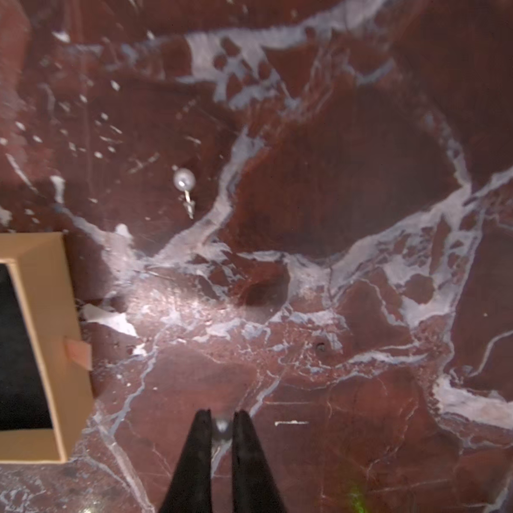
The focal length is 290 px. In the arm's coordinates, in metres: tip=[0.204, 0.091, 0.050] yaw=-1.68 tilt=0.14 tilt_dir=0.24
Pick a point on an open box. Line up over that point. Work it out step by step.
Open box: at (40, 337)
Spot straight below the gripper: (226, 339)
Offset right in the image ≈ -0.068 m
Offset up in the image ≈ 0.018 m
Image right, in the arm's axes = (cos(yaw), sin(yaw)) = (cos(-1.68), sin(-1.68)) = (-0.109, -0.994)
Image up, in the arm's axes = (-sin(yaw), cos(yaw)) = (0.994, -0.109)
Move = offset right × image right + offset up × image up = -0.068 × (-0.109, -0.994) + 0.018 × (0.994, -0.109) = (0.025, 0.066) m
Goal = tip + move = (0.204, 0.091) + (0.025, 0.066) = (0.229, 0.157) m
Distance to move = √(0.025² + 0.066²) = 0.071 m
Lined up to begin with (within 0.02 m)? 0.071 ≥ 0.02, so no
